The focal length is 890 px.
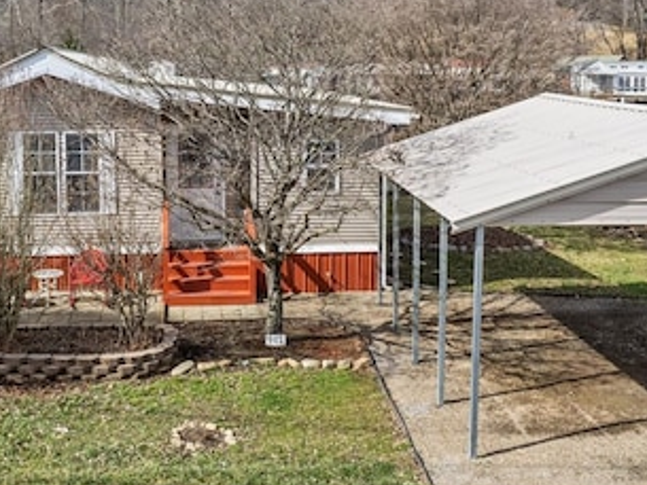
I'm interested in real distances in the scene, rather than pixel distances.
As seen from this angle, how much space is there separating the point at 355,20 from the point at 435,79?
323cm

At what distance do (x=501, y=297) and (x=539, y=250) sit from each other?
4.78 meters

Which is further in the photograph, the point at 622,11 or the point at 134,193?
the point at 622,11

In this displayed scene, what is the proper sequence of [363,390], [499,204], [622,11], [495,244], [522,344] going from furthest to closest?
[622,11], [495,244], [522,344], [363,390], [499,204]

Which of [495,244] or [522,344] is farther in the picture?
[495,244]

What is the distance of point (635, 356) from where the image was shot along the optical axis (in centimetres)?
1156

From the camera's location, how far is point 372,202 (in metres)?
14.5

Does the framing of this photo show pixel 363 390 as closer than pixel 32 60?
Yes

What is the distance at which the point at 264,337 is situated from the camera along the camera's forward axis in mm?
11843

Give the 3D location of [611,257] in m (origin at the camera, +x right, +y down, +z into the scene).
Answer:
(5.75, 0.25, 18.57)

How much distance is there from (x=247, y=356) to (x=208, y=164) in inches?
117

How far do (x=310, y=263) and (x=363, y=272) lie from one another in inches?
34.8

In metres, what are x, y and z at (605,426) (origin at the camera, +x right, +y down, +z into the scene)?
(2.71, 1.76, 9.16)

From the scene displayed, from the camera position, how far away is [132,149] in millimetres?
13762

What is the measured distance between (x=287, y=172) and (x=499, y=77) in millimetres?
11312

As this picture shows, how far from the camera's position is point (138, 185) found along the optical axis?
1360cm

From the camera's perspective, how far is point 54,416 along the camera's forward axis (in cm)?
908

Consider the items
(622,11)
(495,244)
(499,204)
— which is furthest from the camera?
(622,11)

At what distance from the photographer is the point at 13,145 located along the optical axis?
13.5 meters

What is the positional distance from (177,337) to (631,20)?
73763mm

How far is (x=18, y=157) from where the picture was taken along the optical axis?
13582 mm

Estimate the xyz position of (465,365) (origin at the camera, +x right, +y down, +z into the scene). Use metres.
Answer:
(1.68, 1.44, 11.10)

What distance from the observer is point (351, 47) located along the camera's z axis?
13272 millimetres
